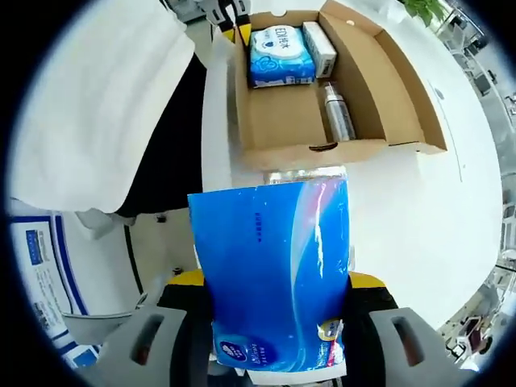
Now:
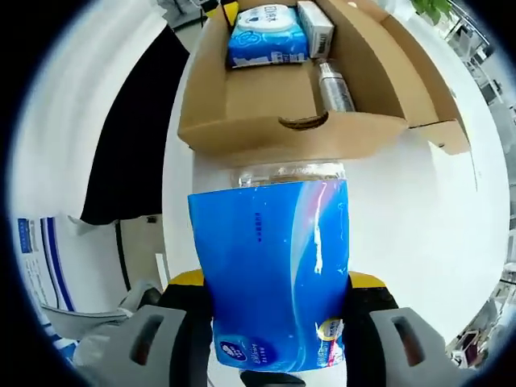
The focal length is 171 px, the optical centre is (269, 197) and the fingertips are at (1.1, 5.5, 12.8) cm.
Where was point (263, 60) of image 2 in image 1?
[279, 82]
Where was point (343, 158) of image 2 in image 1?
[343, 162]
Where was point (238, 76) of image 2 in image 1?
[258, 96]
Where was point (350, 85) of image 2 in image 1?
[349, 107]
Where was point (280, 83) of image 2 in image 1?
[293, 104]
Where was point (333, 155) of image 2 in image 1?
[337, 160]
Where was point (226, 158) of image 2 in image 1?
[254, 162]
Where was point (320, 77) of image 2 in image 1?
[326, 99]
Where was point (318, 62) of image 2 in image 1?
[324, 84]
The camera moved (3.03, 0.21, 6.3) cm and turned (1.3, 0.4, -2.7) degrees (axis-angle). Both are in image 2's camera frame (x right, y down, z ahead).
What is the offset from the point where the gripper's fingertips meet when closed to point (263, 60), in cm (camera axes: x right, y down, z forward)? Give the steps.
Same point in image 1: (279, 82)
Lens distortion: too large to triangulate
Estimated depth: about 17.0 cm
Right of the camera: about -0.8 cm
Down from the camera: about -17.9 cm
Offset = (right, down, depth) - fingertips = (-0.8, -17.9, 17.0) - (1.1, 5.5, 12.8) = (-1.9, -23.4, 4.2) cm
Would the fingertips close on that exact spot? no
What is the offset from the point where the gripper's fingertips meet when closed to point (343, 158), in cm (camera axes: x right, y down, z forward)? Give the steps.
Same point in image 1: (343, 162)
Lens distortion: small
Corrected for the turn = (343, 162) rotated by (-1.3, -0.4, 2.7) degrees = (343, 170)
Shift in y = 170 - 158 = 12 px
Pixels from centre = 170 - 197 = -27 px
Depth = (focal length * move down - pixels from centre * move ahead) / shift = (171 * 0.21 - (-27) * 6.3) / 12 = (35.91 - (-170.1)) / 12 = 206.01 / 12 = 17.2 cm
Right of the camera: about 8.1 cm
Down from the camera: about -4.3 cm
Offset = (right, down, depth) - fingertips = (8.1, -4.3, 17.2) - (1.1, 5.5, 12.8) = (7.0, -9.8, 4.4) cm
Would the fingertips close on that exact spot? no
